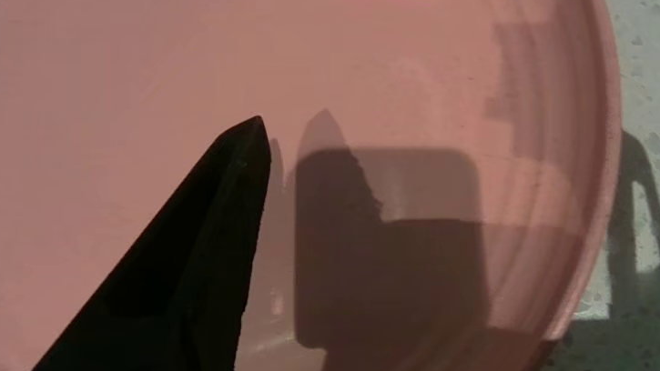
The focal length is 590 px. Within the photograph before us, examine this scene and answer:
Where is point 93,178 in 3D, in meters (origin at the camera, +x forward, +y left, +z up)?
(0.168, 0.061, 0.002)

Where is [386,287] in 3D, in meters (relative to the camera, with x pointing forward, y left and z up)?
(0.146, -0.014, -0.025)

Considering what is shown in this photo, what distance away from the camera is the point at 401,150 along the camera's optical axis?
5.94 inches

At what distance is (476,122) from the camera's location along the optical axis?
147 millimetres

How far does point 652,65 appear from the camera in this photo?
14.1 cm

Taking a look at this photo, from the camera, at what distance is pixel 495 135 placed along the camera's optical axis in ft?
0.475

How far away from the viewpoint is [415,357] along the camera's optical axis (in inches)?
5.55

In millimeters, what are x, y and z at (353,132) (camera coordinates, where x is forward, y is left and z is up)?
(155, -7, 14)

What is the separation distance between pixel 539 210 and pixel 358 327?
0.171ft

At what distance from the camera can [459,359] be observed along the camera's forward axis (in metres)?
0.137

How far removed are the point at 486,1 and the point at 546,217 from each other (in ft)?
0.194

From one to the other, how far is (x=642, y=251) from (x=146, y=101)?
0.134 metres

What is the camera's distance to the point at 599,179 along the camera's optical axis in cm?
12.7

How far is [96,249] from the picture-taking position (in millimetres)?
164

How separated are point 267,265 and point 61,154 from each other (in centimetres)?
6.4

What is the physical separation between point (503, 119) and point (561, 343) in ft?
0.184

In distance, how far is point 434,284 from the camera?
0.143 m

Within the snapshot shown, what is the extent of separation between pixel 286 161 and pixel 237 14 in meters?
0.045
